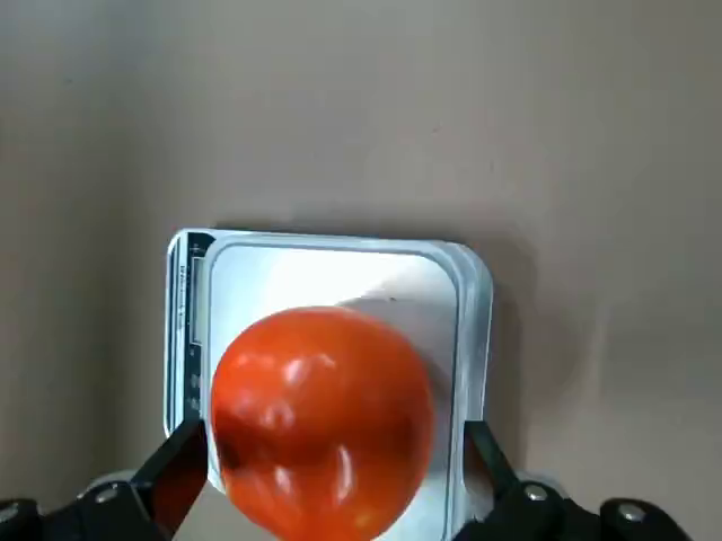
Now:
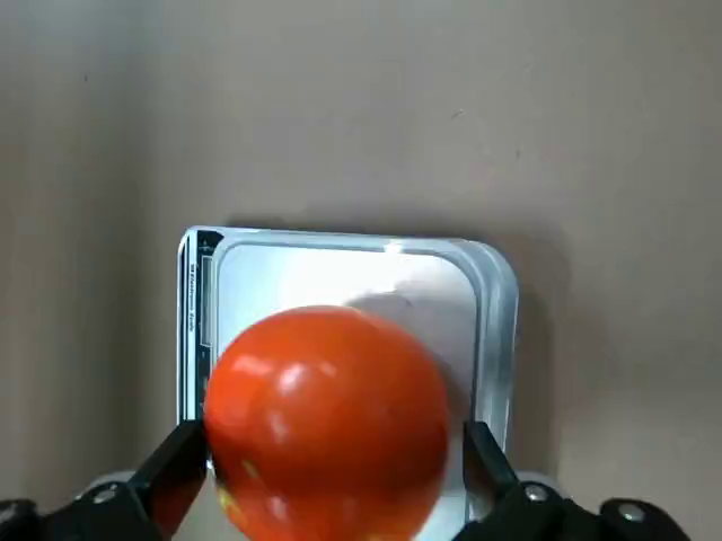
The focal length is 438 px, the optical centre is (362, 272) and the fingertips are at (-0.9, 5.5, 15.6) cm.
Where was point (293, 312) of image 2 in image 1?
[293, 312]
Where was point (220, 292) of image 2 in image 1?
[213, 292]
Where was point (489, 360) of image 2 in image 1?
[467, 351]
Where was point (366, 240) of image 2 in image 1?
[354, 242]
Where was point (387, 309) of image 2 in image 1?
[374, 306]
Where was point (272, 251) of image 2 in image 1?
[264, 252]
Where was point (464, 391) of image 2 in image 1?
[445, 380]
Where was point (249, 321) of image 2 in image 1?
[249, 321]
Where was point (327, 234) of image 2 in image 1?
[317, 236]
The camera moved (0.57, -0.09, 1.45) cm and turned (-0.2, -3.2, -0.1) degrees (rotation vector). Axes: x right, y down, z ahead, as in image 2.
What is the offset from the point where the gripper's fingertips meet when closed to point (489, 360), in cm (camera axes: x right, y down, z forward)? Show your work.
In image 1: (467, 351)
Lens distortion: small
With the camera's turn undone = (467, 351) rotated by (0.2, 3.2, 0.1) degrees = (493, 351)
Shift in y = 351 - 360 = -9 px, too small to triangulate
Depth by eye: about 16.1 cm
Right of the camera = (x - centre x) * depth / focal length = (489 - 362) * 16.1 / 438 = 4.7 cm
Down from the camera = (y - centre y) * depth / focal length = (360 - 272) * 16.1 / 438 = 3.2 cm
Offset = (right, down, depth) - fingertips = (4.7, 3.2, 16.1) - (-0.9, 5.5, 15.6) = (5.6, -2.3, 0.5) cm
Between the fingers? no
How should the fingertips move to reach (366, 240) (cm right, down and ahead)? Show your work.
In image 1: (354, 242)
Lens distortion: small
With the camera's turn undone = (354, 242) rotated by (0.2, 3.2, 0.1) degrees = (379, 240)
Shift in x = 379 - 366 = 13 px
Pixels from centre = 379 - 362 = 17 px
Depth = (focal length * move right - pixels from centre * move ahead) / shift = (438 * 0.57 - 17 * 1.45) / 13 = (249.66 - 24.65) / 13 = 225.01 / 13 = 17.3 cm
Right of the camera = (x - centre x) * depth / focal length = (366 - 362) * 17.3 / 438 = 0.2 cm
Down from the camera = (y - centre y) * depth / focal length = (240 - 272) * 17.3 / 438 = -1.3 cm
Offset = (right, down, depth) - fingertips = (0.2, -1.3, 17.3) - (-0.9, 5.5, 15.6) = (1.1, -6.8, 1.7) cm
Between the fingers? no
